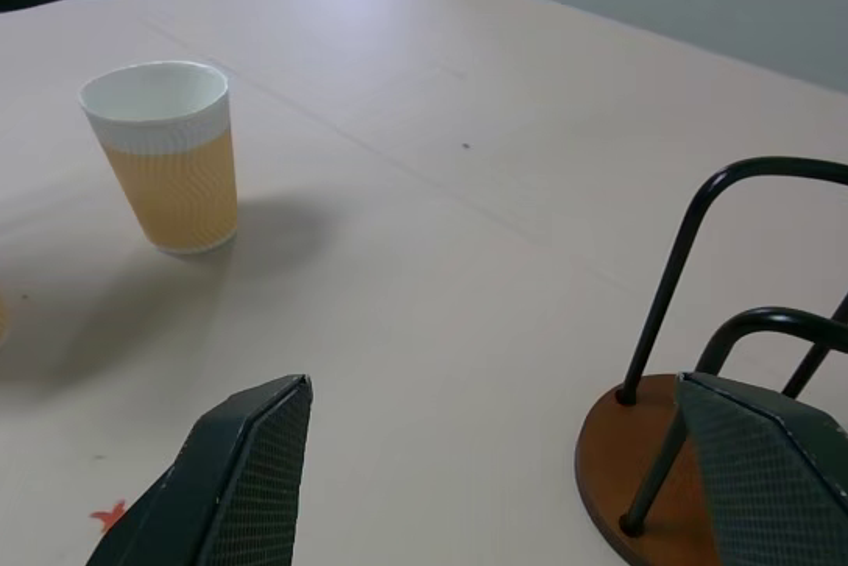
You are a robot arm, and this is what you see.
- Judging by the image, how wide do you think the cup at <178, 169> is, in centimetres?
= 6.0
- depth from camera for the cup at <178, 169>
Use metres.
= 0.314
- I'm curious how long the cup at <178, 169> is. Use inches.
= 4.0
